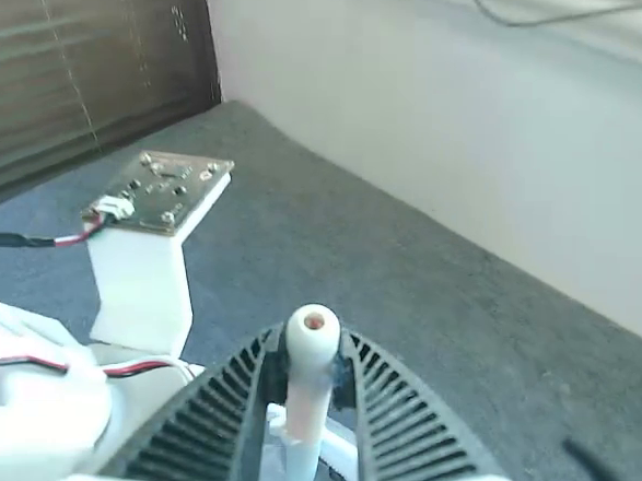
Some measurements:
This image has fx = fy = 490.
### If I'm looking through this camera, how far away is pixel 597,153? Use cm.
The depth is 40.7 cm.

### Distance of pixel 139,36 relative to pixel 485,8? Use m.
It's about 0.481 m.

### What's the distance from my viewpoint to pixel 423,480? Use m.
Depth: 0.079 m.

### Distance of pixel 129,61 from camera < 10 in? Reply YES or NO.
NO

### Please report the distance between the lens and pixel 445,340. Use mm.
464 mm, roughly.

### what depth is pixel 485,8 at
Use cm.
About 38.0 cm.

